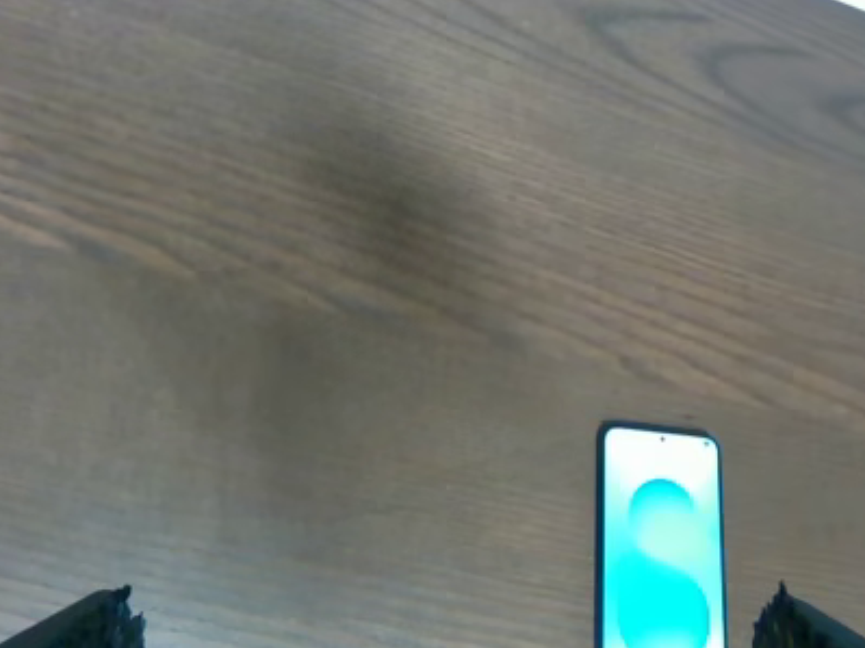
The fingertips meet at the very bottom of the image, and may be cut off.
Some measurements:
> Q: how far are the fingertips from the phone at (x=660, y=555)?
about 12 inches
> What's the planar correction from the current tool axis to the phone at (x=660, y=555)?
right 4 inches / down 7 inches
